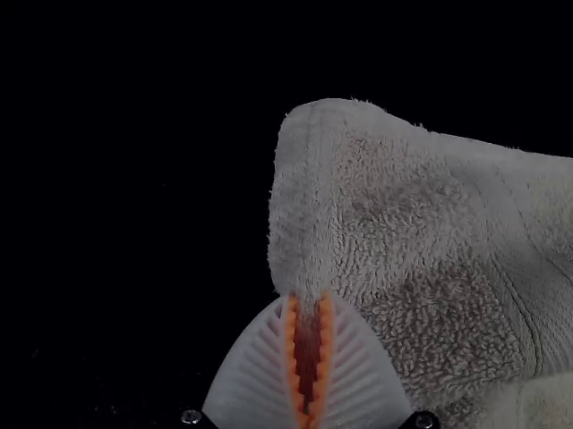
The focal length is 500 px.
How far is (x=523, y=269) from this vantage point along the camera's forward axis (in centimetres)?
15.3

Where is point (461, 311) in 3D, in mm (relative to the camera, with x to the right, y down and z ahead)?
(47, 28, 149)

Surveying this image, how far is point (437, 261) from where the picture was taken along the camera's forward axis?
0.499 feet

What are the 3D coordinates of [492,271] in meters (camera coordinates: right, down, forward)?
(0.059, 0.016, 0.153)

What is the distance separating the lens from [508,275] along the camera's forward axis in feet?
0.501

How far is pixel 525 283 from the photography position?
0.498 feet

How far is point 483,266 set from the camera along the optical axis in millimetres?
153

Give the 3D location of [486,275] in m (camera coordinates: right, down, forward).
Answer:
(0.057, 0.017, 0.152)

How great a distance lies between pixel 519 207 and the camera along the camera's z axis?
16.0 cm

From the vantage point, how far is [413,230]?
0.504ft

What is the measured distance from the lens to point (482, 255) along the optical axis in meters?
0.154

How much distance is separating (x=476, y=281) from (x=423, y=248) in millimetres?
21

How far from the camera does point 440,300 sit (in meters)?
0.149
